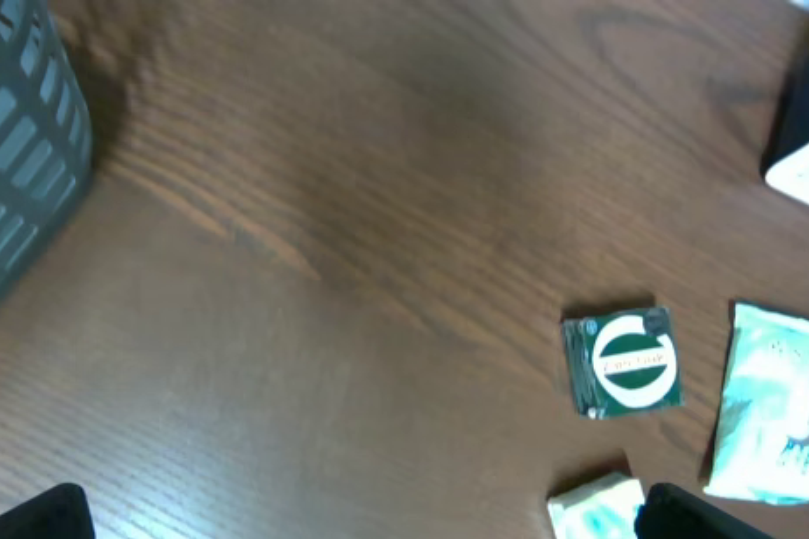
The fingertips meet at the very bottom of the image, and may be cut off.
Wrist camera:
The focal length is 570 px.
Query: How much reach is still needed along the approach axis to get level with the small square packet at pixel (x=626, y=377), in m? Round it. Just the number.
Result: 0.22
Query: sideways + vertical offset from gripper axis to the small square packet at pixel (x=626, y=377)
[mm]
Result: right 162, down 113
